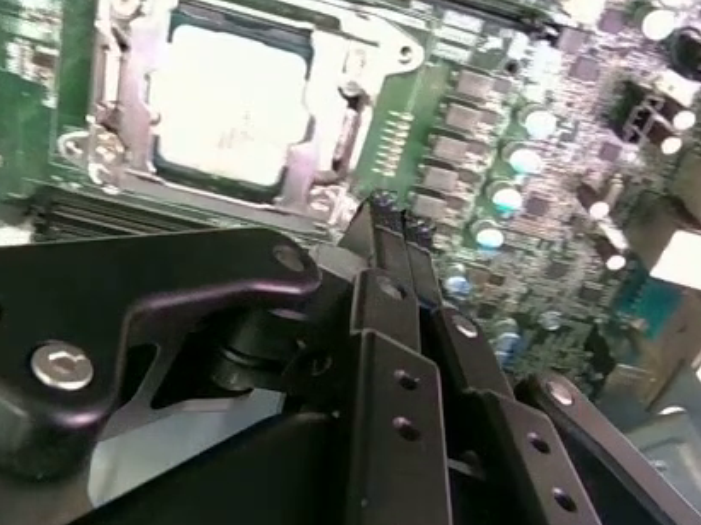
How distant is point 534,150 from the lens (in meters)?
0.213

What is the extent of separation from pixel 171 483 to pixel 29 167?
18.3 centimetres

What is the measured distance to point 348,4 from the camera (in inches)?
7.69

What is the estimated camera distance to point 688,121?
20.3 centimetres

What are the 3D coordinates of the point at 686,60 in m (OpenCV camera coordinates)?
(0.096, -0.058, 0.198)

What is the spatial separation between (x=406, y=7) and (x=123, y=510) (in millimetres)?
168

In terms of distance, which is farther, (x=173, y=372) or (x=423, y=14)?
(x=423, y=14)

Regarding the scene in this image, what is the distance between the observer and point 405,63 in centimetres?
20.4

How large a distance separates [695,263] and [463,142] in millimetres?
79

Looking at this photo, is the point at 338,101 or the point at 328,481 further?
the point at 338,101

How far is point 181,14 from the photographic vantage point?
0.192m

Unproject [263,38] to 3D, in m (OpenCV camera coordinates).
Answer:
(-0.025, -0.064, 0.196)

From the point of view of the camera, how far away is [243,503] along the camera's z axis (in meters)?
0.070

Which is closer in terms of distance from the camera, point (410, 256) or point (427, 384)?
point (427, 384)

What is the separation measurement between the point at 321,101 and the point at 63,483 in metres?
0.153

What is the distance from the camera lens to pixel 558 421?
109mm

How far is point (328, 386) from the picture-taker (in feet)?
0.335

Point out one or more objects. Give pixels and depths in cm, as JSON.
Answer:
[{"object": "socket", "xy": [225, 94], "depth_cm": 20.1}]
